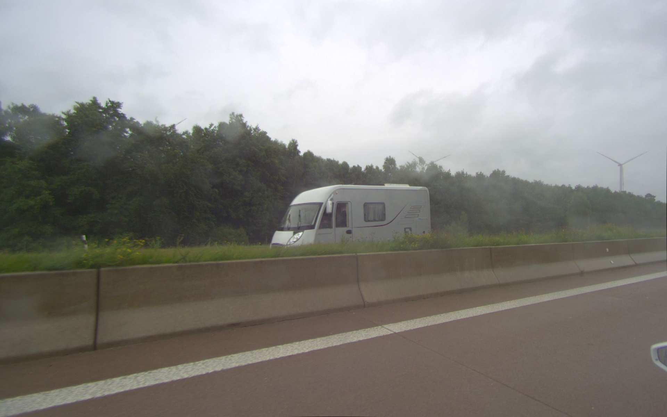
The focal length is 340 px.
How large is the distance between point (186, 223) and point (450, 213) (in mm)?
34480

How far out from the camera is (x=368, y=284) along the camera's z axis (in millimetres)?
5668

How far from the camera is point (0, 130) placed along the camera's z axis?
130 feet

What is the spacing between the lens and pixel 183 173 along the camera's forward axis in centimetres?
3985

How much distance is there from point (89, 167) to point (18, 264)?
40.4m

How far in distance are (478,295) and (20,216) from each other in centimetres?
4408

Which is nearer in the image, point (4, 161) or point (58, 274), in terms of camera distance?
point (58, 274)

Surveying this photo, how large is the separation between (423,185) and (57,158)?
42125mm

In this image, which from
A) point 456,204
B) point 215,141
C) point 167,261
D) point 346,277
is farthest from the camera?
point 215,141

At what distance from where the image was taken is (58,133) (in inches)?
1543

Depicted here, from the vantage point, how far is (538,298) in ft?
19.8

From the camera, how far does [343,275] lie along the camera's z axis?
17.8 feet

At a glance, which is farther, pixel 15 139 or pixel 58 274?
pixel 15 139

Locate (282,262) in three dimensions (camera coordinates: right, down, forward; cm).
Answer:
(-78, 73, 498)

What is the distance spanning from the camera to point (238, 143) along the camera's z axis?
5037 cm

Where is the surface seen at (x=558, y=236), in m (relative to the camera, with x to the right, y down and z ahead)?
(6.03, 0.67, 9.28)

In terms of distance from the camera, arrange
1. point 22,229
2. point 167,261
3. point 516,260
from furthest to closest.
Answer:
point 22,229 → point 516,260 → point 167,261

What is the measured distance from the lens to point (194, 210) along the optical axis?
40.8m

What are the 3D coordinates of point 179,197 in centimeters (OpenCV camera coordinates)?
(-1778, -151, 3879)

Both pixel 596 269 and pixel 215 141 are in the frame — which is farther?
pixel 215 141

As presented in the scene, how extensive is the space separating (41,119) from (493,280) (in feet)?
162

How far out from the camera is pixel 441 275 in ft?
21.5

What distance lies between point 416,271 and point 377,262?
3.02 feet
